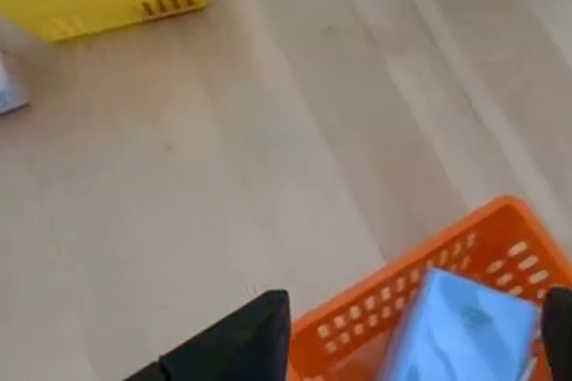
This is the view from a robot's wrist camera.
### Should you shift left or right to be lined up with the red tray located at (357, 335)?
left

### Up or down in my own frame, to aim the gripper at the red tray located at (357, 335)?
down

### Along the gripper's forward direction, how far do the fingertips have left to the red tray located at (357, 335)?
~11.3 centimeters

